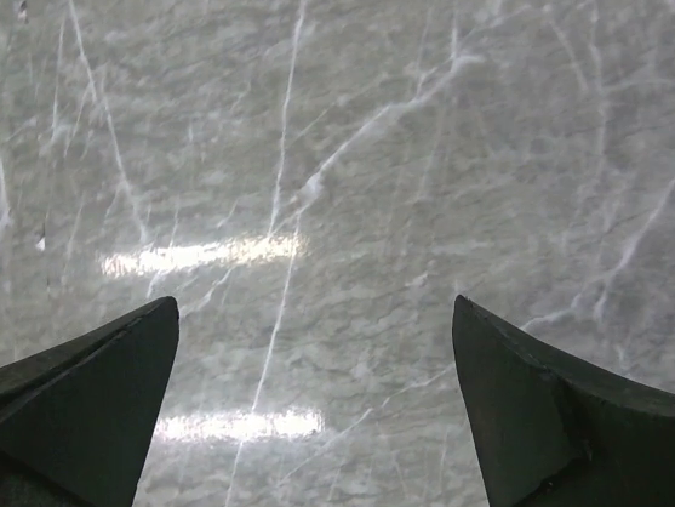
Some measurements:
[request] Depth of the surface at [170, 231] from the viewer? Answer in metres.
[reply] 0.370 metres
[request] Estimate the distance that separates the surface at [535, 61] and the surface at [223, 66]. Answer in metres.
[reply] 0.229 metres
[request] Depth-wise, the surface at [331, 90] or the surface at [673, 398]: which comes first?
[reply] the surface at [673, 398]
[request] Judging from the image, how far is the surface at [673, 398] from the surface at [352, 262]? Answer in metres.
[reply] 0.275 metres
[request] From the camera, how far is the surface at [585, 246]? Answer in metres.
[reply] 0.327 metres
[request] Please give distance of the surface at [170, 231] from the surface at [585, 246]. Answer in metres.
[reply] 0.304 metres
